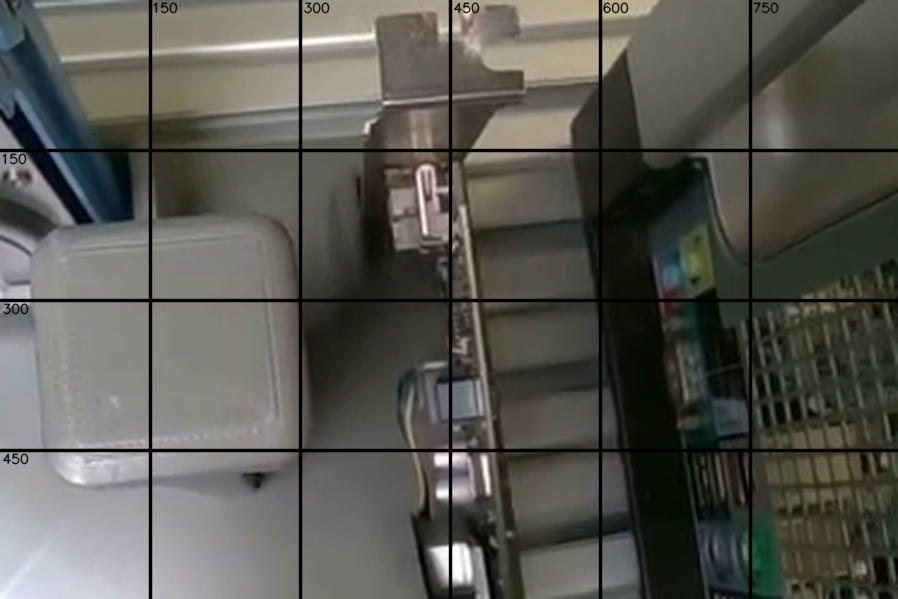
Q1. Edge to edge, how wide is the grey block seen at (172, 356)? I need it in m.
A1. approx. 0.029 m

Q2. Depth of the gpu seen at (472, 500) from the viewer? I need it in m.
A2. approx. 0.166 m

